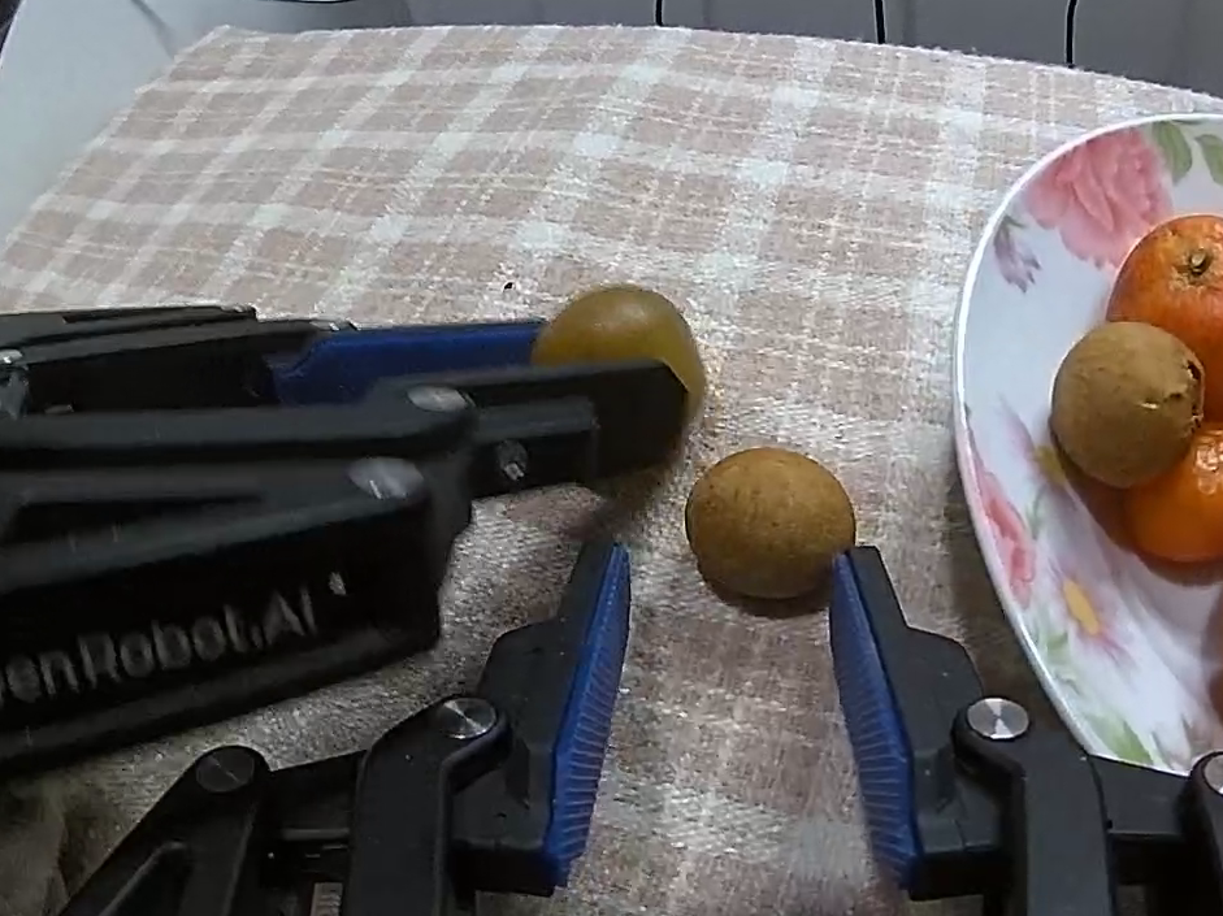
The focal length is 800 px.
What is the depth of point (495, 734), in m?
0.07
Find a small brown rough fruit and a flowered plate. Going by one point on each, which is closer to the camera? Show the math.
Small brown rough fruit: pixel (768, 520), depth ≈ 12.5 cm
Flowered plate: pixel (1122, 637), depth ≈ 10.2 cm
Comparison: 10.2 < 12.5
Answer: flowered plate
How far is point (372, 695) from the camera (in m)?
0.12
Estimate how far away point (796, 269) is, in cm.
18.4
